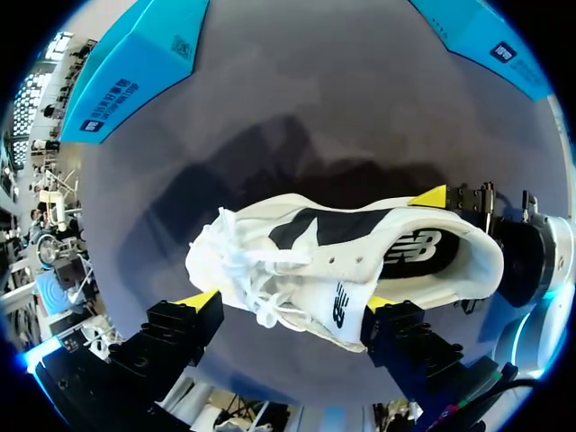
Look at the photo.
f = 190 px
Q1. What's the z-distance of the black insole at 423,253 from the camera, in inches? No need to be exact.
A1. 6 inches

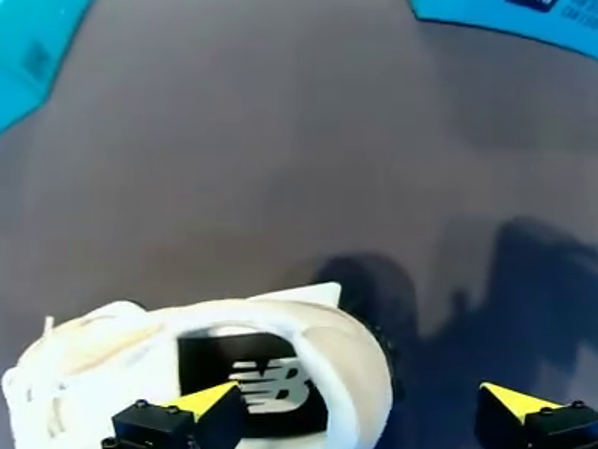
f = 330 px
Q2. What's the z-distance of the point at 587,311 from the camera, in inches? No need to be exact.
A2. 7 inches

